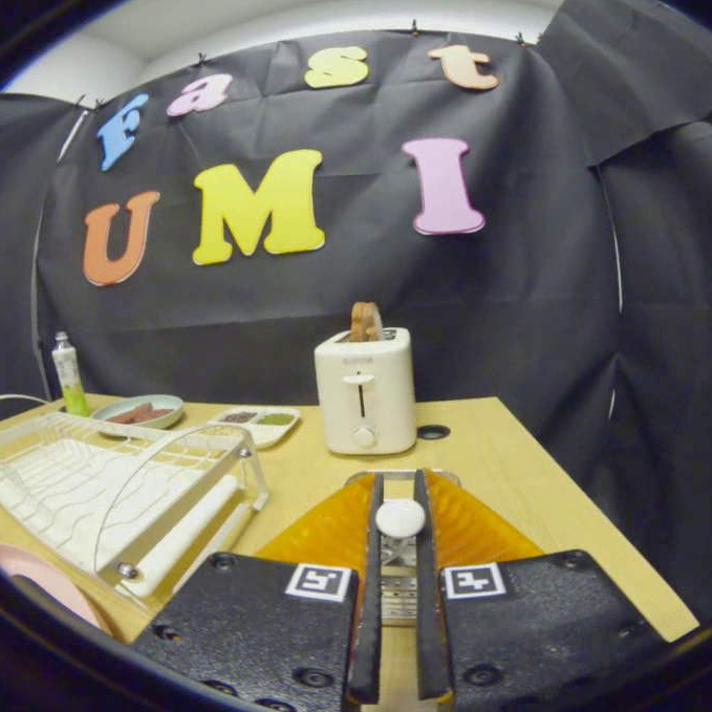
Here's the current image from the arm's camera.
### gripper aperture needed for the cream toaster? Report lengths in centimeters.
11.9 cm.

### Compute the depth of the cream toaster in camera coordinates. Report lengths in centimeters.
39.5 cm.

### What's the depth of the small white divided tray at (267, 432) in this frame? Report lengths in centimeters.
49.4 cm.

